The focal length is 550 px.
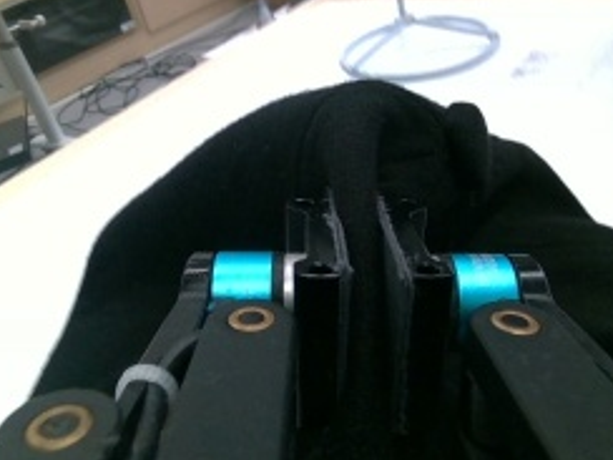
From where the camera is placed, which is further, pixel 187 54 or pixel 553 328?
pixel 187 54

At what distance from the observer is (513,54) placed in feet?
1.429

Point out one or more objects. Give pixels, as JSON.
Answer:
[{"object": "black fabric hat", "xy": [420, 159]}]

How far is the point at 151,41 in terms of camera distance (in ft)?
9.236

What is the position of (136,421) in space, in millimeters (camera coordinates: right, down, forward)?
(-19, 21, 61)

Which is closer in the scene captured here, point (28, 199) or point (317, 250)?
point (317, 250)

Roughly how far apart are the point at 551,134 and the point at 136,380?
1.070ft

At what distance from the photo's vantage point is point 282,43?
1.848 feet

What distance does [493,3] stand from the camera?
53.5 centimetres

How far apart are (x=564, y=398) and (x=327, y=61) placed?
476mm

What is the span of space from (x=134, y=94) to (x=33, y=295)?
224.4 centimetres

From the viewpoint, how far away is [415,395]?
0.282 feet

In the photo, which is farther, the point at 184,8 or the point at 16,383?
the point at 184,8

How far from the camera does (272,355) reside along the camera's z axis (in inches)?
2.58

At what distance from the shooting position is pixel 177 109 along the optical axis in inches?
18.88

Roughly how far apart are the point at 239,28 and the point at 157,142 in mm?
2579

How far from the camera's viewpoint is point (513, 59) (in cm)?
42.7

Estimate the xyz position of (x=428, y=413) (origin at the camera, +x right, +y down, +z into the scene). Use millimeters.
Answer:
(19, 29, 86)
